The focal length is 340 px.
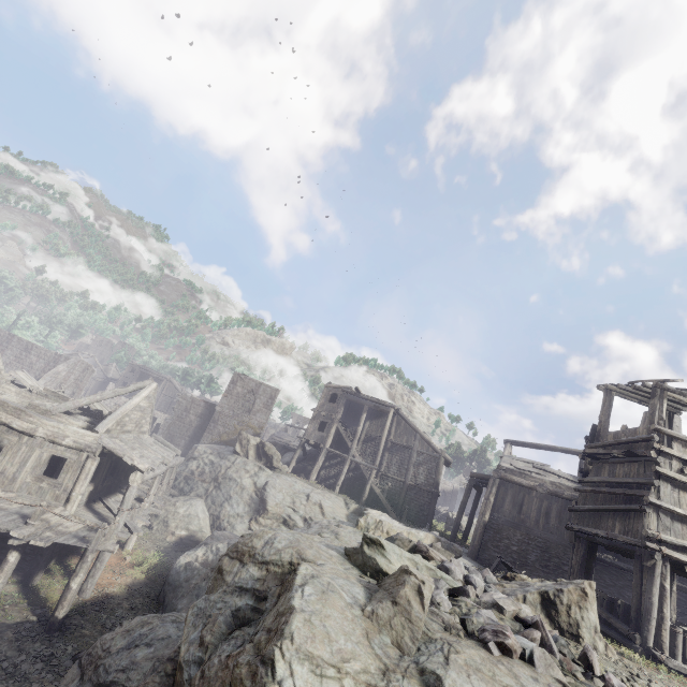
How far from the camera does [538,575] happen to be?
1848 centimetres

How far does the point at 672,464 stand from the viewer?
11.2 meters

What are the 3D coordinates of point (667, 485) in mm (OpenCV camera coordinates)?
(10320, 4535, 10953)

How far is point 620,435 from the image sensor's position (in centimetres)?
1305

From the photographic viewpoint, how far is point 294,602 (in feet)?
16.1

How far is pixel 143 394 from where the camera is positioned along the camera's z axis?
18656 mm

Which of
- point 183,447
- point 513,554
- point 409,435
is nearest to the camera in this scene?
point 513,554

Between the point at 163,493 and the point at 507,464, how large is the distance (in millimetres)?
22764

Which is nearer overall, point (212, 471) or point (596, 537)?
point (596, 537)

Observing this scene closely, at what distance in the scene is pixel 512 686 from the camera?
466cm

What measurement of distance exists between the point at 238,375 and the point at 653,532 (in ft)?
129

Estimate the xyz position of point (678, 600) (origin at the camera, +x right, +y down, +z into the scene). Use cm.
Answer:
(1550, 1188, 1588)

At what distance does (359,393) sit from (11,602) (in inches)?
943

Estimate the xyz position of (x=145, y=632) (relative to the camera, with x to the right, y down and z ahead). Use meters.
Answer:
(-4.91, 7.18, 8.52)

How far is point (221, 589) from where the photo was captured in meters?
6.38

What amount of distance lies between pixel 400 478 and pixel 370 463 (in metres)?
2.93

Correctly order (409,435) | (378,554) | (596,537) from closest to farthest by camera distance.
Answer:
1. (378,554)
2. (596,537)
3. (409,435)

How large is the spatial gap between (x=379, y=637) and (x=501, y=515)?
19.1 m

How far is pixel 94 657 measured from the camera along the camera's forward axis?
26.7 feet

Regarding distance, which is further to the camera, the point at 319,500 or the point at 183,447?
the point at 183,447

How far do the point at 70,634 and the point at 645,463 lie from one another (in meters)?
20.1

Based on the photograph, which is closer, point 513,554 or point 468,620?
point 468,620

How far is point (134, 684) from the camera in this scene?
7125mm
